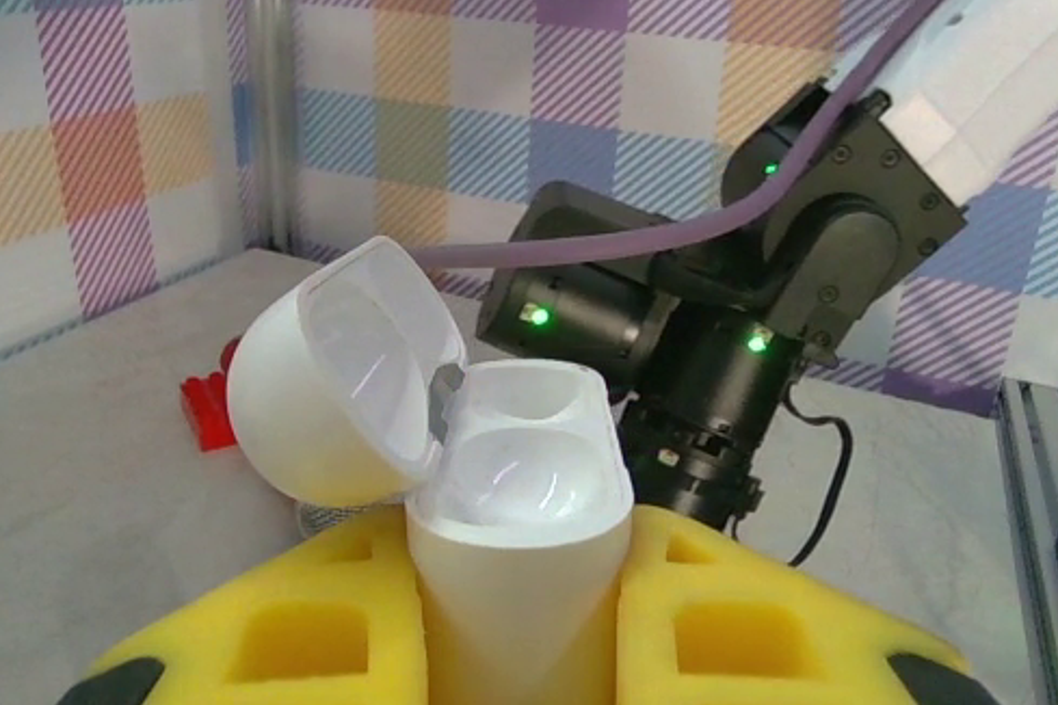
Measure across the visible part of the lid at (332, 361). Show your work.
Actual size ~ 2.0 cm
Endpoints: (288, 295), (414, 484)
Size in the image = sqrt((414 - 288)**2 + (484 - 295)**2) = 227 px
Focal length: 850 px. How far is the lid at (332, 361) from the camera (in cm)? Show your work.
Depth = focal length * actual size / size in the image = 850 * 2.0 / 227 = 7.5 cm
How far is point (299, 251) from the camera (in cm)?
97.0
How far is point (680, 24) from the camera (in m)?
0.734
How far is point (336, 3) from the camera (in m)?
0.865
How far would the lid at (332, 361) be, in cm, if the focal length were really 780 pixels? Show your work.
Depth = focal length * actual size / size in the image = 780 * 2.0 / 227 = 6.9 cm
